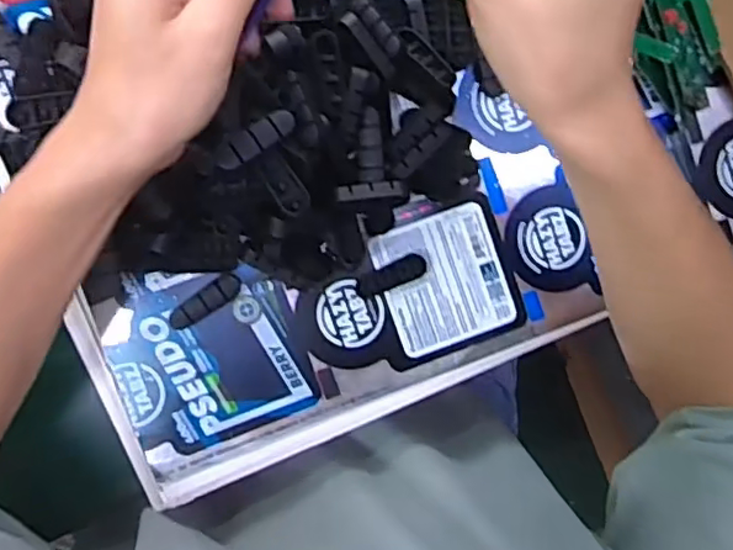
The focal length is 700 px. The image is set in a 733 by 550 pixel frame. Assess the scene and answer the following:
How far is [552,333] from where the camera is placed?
47.1cm

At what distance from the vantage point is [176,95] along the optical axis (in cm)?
28.2

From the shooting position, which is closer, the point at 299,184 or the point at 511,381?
the point at 299,184

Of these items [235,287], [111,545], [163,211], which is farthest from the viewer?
[111,545]

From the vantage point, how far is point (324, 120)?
394 millimetres

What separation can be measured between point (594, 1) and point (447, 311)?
0.835 ft

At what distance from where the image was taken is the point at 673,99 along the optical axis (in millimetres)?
453

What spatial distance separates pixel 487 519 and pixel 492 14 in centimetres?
27.6

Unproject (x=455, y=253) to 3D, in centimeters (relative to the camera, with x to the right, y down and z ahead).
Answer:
(5.9, -1.4, 46.0)

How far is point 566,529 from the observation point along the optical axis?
0.384 m

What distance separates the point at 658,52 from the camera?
1.411 feet

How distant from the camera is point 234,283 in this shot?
0.441m

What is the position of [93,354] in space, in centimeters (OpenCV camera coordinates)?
(-17.1, 5.0, 44.3)

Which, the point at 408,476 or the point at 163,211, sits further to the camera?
the point at 408,476

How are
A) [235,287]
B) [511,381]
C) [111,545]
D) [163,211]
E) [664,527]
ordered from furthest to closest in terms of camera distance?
1. [511,381]
2. [111,545]
3. [235,287]
4. [163,211]
5. [664,527]

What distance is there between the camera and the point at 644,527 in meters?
0.370

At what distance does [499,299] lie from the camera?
0.463 meters

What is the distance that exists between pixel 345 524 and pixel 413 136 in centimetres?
23.4

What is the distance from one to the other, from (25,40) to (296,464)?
1.067ft

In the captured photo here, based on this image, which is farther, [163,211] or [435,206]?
[435,206]

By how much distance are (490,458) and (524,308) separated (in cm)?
10.6

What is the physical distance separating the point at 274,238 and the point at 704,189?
11.67 inches

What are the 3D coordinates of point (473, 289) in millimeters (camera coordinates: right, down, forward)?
(71, 9, 462)
